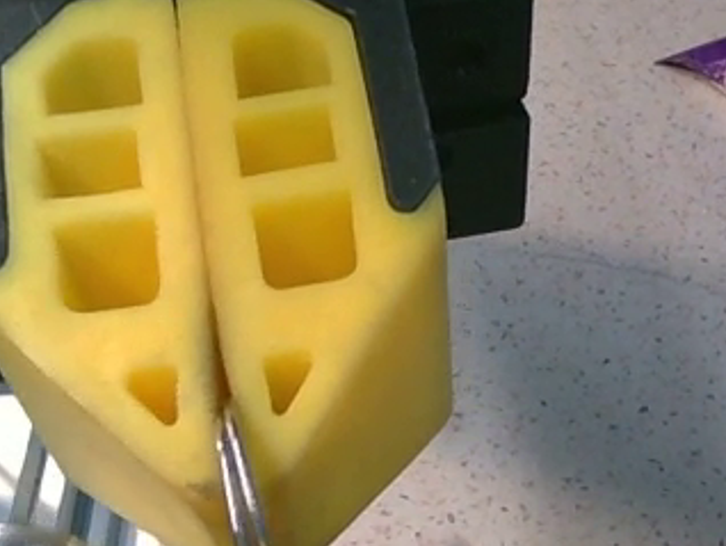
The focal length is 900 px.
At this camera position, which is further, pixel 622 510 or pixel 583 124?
pixel 583 124

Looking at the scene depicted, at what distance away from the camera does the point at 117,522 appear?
335mm

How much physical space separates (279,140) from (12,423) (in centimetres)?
31.1

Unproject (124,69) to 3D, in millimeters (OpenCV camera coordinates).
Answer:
(-28, -23, 108)

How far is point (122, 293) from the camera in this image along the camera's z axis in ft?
0.321

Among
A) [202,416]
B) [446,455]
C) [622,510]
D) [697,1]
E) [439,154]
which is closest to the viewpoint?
[202,416]

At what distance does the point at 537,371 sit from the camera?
0.371 metres

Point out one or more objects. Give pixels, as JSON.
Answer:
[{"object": "keyring", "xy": [247, 487]}]

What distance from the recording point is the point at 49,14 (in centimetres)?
11.1

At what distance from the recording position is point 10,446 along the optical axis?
361 millimetres

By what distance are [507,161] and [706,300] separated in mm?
271

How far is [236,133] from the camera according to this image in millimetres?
99

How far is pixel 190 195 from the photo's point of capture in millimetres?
96

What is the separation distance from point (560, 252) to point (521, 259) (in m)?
0.019

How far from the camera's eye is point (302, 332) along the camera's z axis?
3.41 inches

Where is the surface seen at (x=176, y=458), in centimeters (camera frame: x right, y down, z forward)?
(-1.7, 1.7, 8.2)

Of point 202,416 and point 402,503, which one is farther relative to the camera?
point 402,503

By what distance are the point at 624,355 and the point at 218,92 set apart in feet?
1.005
